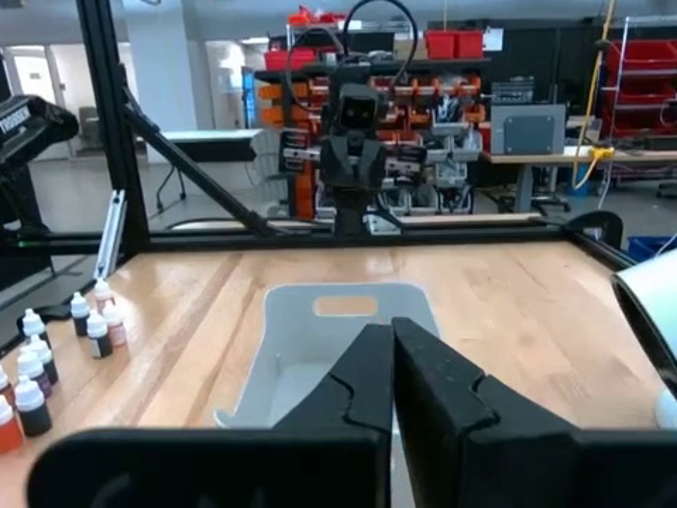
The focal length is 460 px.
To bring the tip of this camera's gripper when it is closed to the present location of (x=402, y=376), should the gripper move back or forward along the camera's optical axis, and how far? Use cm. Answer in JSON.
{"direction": "back", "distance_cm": 2.1}

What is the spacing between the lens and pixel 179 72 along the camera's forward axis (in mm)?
4628

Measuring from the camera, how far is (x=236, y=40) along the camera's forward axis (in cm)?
458.5

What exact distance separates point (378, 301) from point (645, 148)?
8.273 feet

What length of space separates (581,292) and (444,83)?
6.029 ft

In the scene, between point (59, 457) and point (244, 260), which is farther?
point (244, 260)

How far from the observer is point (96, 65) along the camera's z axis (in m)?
0.679

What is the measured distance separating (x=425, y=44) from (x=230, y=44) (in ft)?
9.861

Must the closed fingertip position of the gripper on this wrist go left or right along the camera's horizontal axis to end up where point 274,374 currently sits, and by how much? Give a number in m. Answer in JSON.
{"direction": "left", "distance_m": 0.068}

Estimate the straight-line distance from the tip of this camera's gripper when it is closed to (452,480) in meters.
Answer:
0.047

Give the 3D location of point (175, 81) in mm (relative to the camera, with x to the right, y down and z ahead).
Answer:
(-1638, -1737, 4651)

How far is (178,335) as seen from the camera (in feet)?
1.645

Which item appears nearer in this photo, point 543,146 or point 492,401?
point 492,401

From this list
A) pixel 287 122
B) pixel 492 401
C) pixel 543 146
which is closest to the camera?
pixel 492 401

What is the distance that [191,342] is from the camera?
19.16 inches

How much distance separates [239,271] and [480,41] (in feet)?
6.342

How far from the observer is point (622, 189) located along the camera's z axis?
3919 mm

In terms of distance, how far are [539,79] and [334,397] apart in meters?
4.406

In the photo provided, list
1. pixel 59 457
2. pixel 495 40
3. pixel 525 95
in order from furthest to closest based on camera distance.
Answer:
1. pixel 495 40
2. pixel 525 95
3. pixel 59 457

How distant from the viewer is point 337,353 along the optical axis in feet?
1.409

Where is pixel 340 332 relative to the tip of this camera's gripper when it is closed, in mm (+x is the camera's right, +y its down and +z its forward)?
(-10, 53, 315)

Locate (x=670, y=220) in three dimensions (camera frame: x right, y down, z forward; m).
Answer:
(2.361, -0.235, 3.207)

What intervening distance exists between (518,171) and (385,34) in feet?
3.375

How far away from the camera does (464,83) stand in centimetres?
216.3

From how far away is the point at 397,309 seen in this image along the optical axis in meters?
0.406

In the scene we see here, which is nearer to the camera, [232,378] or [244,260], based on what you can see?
[232,378]

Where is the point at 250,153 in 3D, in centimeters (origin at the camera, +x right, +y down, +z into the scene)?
(-52.5, -60.1, 275.8)
